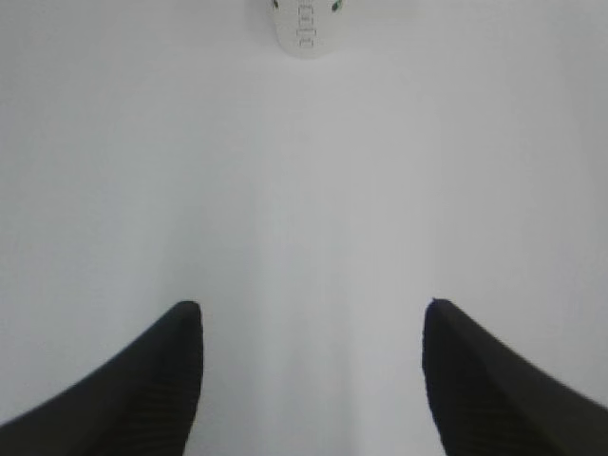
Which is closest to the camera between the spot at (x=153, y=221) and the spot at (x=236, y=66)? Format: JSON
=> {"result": "spot at (x=153, y=221)"}
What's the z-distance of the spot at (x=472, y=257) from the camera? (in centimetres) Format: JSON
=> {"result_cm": 35.7}
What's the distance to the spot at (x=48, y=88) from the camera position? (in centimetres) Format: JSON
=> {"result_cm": 43.4}
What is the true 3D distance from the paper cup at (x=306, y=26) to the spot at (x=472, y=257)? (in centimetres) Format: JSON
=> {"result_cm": 23.7}
